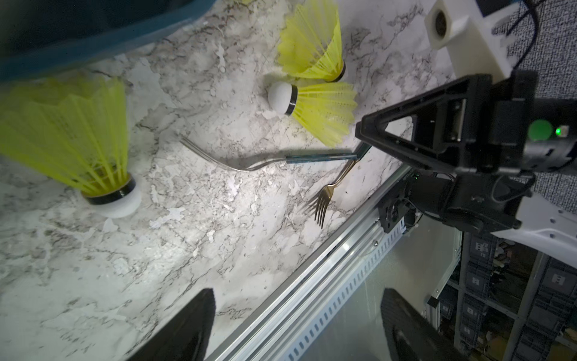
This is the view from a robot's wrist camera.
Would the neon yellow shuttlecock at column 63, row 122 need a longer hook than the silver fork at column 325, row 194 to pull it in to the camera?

No

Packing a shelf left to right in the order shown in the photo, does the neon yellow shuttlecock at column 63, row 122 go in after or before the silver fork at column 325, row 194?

Before

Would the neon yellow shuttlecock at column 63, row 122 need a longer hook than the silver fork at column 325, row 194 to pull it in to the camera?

No

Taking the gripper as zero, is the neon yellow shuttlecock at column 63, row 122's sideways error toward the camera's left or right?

Left

